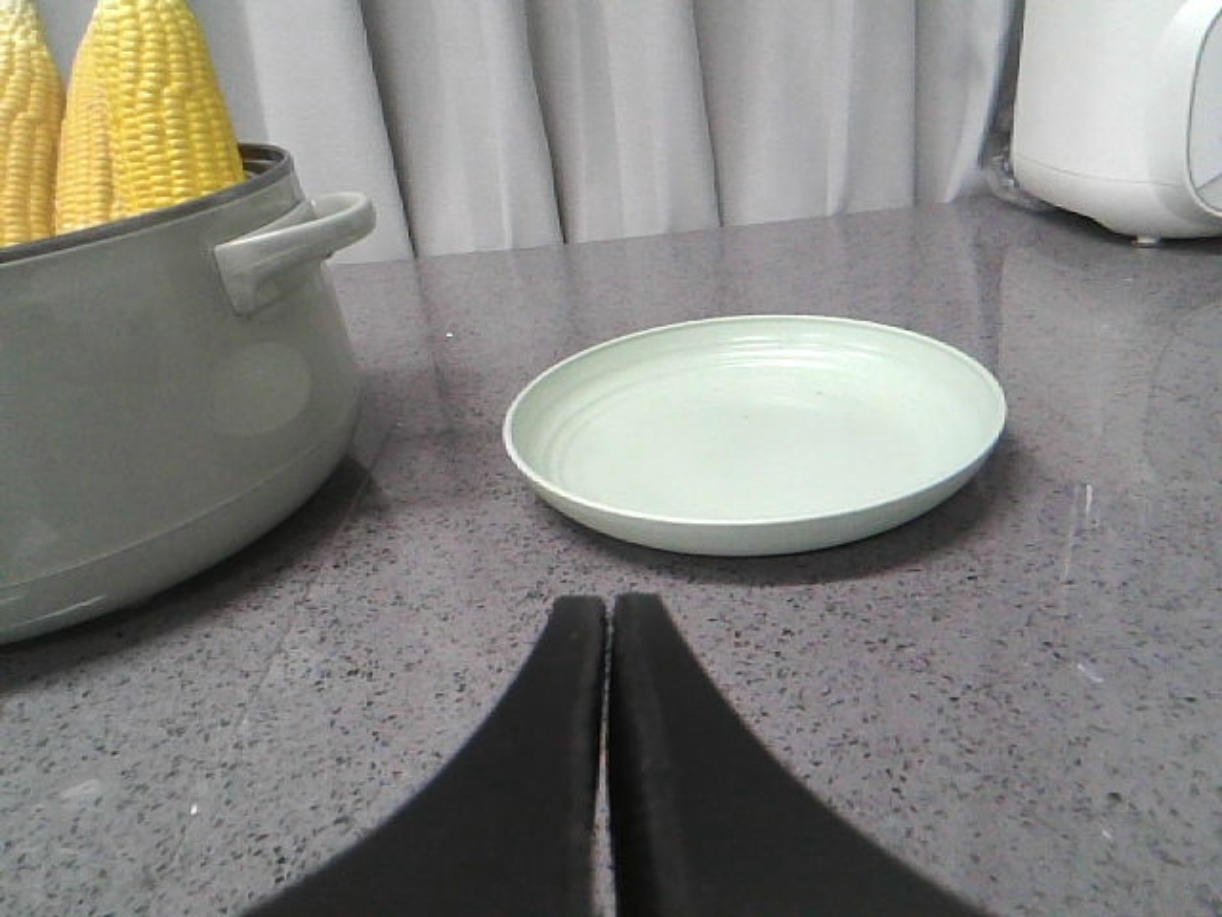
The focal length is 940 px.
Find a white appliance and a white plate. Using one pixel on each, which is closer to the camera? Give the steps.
White appliance: at (1117, 100), depth ≈ 55.8 cm
White plate: at (749, 434), depth ≈ 40.6 cm
Comparison: 40.6 < 55.8
Closer to the camera: white plate
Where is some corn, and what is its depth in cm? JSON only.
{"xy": [31, 86], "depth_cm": 41.9}
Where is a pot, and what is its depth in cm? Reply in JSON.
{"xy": [180, 386], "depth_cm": 31.0}
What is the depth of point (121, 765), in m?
0.273
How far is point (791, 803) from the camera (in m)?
0.073
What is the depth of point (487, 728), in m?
0.084
